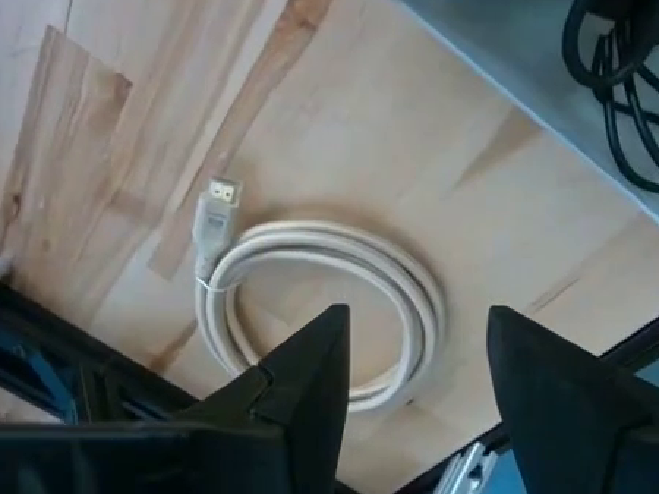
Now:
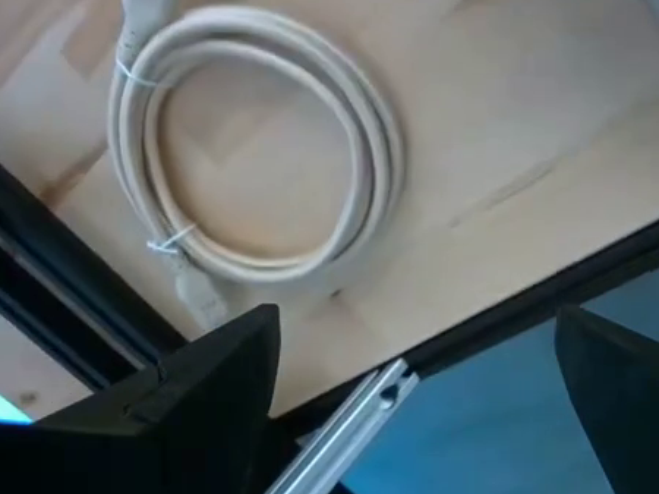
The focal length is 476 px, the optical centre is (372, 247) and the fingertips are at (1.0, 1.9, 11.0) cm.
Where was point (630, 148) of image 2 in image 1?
[632, 256]
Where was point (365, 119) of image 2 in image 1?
[404, 285]
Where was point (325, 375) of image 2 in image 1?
[414, 464]
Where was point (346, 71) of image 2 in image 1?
[380, 253]
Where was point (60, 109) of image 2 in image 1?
[155, 305]
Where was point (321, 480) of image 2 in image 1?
out of view
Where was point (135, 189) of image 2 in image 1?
[228, 358]
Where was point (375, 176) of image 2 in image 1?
[423, 322]
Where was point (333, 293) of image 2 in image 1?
[408, 402]
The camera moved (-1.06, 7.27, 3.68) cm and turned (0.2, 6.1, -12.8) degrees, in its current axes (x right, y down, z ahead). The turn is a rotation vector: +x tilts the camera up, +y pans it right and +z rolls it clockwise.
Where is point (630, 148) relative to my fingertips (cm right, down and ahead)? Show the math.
Same point in image 1: (632, 256)
Lens distortion: small
Without the rotation = (632, 256) rotated by (-0.2, -6.1, 12.8) degrees = (562, 306)
Shift in y = 306 - 148 = 158 px
Pixels from centre = 306 - 247 = 59 px
Depth = (focal length * move down - pixels from centre * move ahead) / shift = (476 * 7.27 - 59 * 3.68) / 158 = (3460.52 - 217.12) / 158 = 3243.4 / 158 = 20.5 cm
Right of the camera = (x - centre x) * depth / focal length = (630 - 372) * 20.5 / 476 = 11.1 cm
Down from the camera = (y - centre y) * depth / focal length = (148 - 247) * 20.5 / 476 = -4.3 cm
Offset = (right, down, depth) - fingertips = (11.1, -4.3, 20.5) - (1.0, 1.9, 11.0) = (10.1, -6.2, 9.5) cm
Would the fingertips close on that exact spot? no
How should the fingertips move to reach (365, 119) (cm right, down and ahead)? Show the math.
Same point in image 1: (404, 285)
Lens distortion: small
Without the rotation = (404, 285) rotated by (-0.2, -6.1, 12.8) degrees = (344, 287)
Shift in y = 287 - 119 = 168 px
Pixels from centre = 287 - 247 = 40 px
Depth = (focal length * move down - pixels from centre * move ahead) / shift = (476 * 7.27 - 40 * 3.68) / 168 = (3460.52 - 147.2) / 168 = 3313.32 / 168 = 19.7 cm
Right of the camera = (x - centre x) * depth / focal length = (365 - 372) * 19.7 / 476 = -0.3 cm
Down from the camera = (y - centre y) * depth / focal length = (119 - 247) * 19.7 / 476 = -5.3 cm
Offset = (right, down, depth) - fingertips = (-0.3, -5.3, 19.7) - (1.0, 1.9, 11.0) = (-1.3, -7.2, 8.7) cm
Would the fingertips close on that exact spot? no
